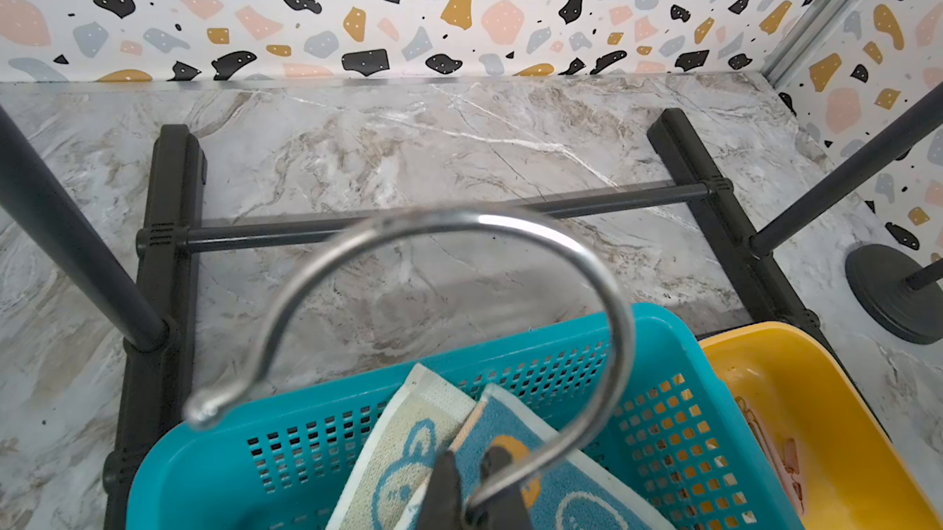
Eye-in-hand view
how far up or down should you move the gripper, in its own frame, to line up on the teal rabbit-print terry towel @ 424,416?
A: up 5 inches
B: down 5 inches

B

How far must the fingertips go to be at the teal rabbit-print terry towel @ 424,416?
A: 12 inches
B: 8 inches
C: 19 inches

B

